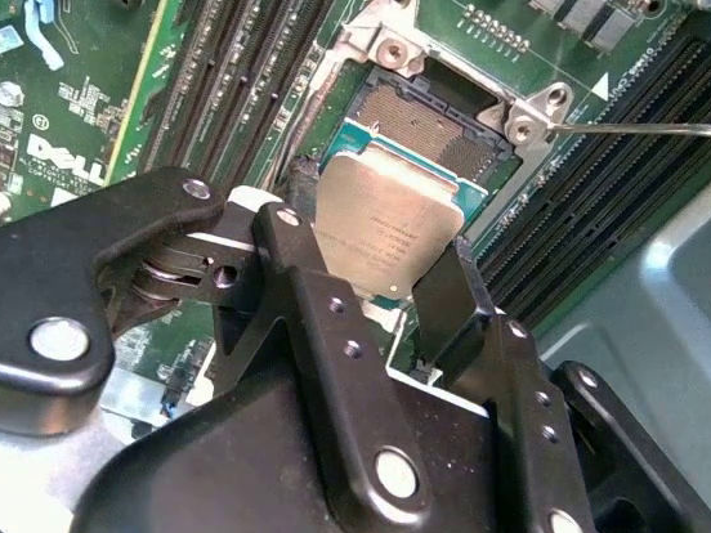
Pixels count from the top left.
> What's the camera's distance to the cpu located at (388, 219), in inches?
5.7
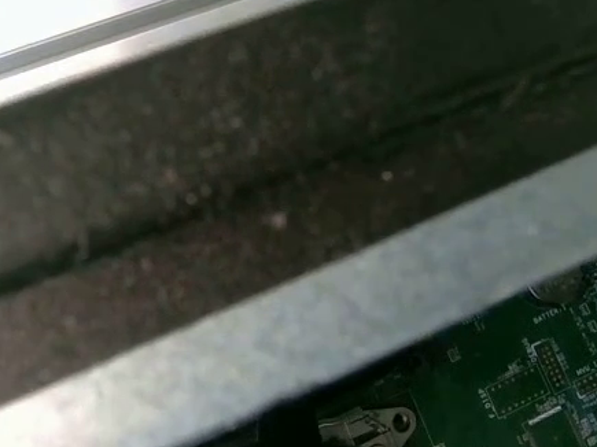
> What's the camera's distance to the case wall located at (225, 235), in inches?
1.0
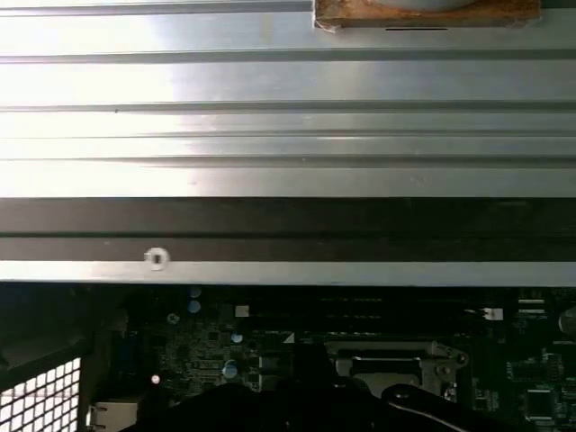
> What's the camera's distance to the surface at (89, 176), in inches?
10.3
